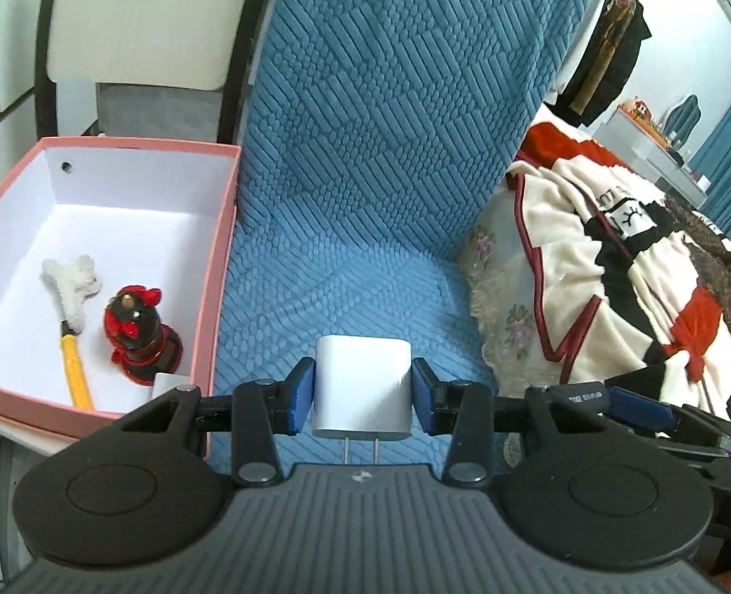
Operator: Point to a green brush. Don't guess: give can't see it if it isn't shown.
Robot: can't see it
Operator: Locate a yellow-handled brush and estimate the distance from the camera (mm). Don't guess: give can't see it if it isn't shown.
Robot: 71,317, 286 mm
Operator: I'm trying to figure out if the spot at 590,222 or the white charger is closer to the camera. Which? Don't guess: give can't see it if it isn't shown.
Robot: The white charger.
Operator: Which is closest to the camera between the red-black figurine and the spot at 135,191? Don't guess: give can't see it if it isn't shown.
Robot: The red-black figurine.
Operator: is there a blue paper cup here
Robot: No.
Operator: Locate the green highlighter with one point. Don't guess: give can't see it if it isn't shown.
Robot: can't see it
